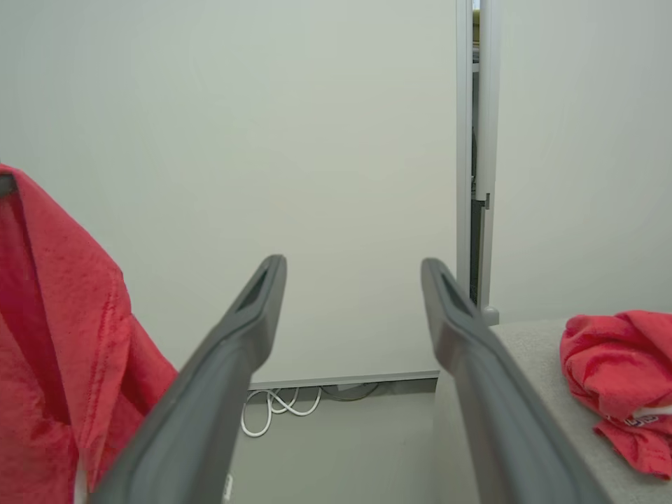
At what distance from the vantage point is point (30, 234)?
0.201 m

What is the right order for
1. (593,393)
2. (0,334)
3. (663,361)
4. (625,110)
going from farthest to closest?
1. (625,110)
2. (593,393)
3. (663,361)
4. (0,334)

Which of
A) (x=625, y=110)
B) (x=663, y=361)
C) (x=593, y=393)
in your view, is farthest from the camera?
(x=625, y=110)

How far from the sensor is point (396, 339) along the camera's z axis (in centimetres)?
81.1

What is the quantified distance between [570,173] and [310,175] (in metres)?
0.531

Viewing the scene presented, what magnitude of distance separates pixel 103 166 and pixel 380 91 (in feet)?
1.924

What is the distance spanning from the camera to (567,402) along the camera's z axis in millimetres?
325

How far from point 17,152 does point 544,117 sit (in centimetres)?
108.1

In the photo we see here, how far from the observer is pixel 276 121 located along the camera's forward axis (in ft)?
2.226

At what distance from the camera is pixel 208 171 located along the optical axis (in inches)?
28.22

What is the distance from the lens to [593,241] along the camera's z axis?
706 mm

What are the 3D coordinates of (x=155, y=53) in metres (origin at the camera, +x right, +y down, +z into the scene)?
(-0.341, -0.375, 0.653)

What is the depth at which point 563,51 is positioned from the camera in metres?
0.595

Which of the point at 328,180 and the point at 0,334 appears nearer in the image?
the point at 0,334

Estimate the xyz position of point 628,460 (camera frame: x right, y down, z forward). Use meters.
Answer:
(0.227, 0.162, 0.243)

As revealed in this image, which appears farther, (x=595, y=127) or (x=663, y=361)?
(x=595, y=127)

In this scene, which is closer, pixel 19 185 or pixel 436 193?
pixel 19 185

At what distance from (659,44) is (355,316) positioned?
808 millimetres

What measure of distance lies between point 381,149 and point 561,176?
37.3 cm

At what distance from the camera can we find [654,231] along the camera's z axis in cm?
68.7

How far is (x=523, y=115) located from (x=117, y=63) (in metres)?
0.789

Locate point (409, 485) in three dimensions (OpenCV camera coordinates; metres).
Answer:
(0.140, 0.449, 0.644)

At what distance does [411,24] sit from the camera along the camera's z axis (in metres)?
0.608
